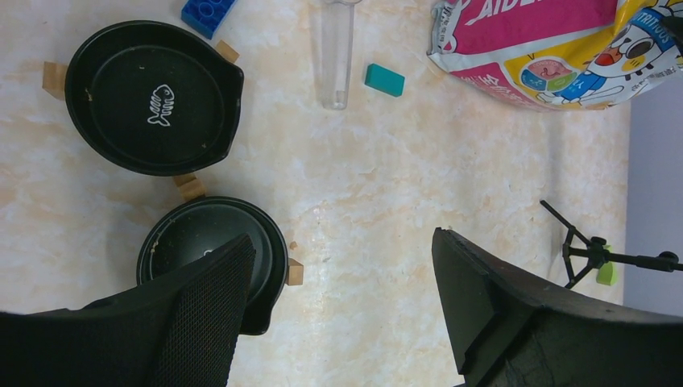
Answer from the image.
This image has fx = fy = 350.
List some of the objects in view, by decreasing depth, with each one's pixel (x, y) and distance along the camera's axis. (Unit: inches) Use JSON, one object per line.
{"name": "green block", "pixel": [606, 275], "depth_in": 26.7}
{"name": "black tripod", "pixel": [598, 255], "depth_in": 22.2}
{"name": "blue toy brick", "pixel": [378, 77], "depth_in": 16.9}
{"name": "clear plastic scoop", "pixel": [337, 27], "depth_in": 16.1}
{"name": "pink snack bag", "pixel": [542, 55], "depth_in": 15.0}
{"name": "wooden block", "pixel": [295, 271], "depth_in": 13.8}
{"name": "black bowl", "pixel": [195, 228], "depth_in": 12.8}
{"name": "wooden block", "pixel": [225, 50], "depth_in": 12.4}
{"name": "wooden block", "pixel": [190, 187], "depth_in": 12.1}
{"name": "black bowl", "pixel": [151, 97], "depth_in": 12.1}
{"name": "wooden block", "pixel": [54, 73], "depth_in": 10.2}

